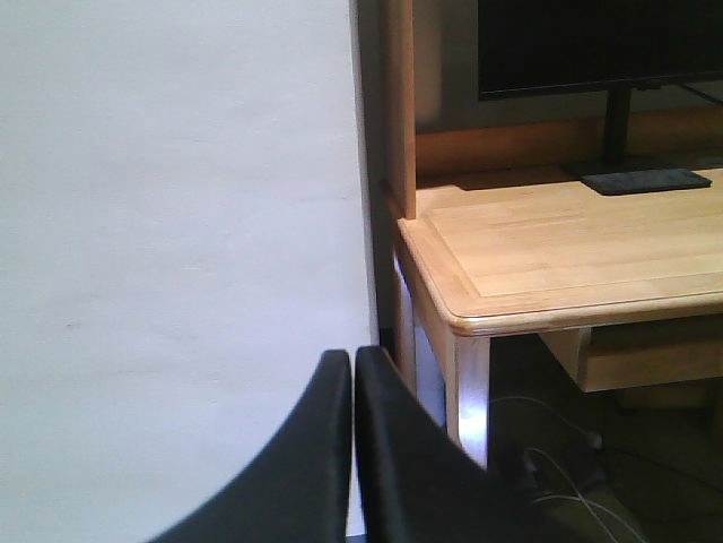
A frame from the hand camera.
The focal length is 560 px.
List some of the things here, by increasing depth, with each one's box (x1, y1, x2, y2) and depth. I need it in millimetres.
- black computer monitor: [478, 0, 723, 173]; 832 mm
- white cable: [489, 395, 602, 449]; 1358 mm

